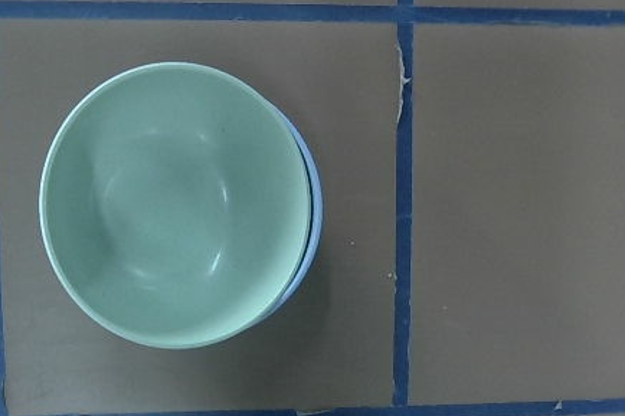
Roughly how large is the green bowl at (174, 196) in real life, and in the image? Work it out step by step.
True size ~ 13.8 cm
Opposite edges: (174, 62), (174, 347)
Apparent size = 347 - 62 = 285 px
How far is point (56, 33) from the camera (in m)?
0.38
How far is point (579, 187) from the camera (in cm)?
40.7
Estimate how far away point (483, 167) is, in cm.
40.2
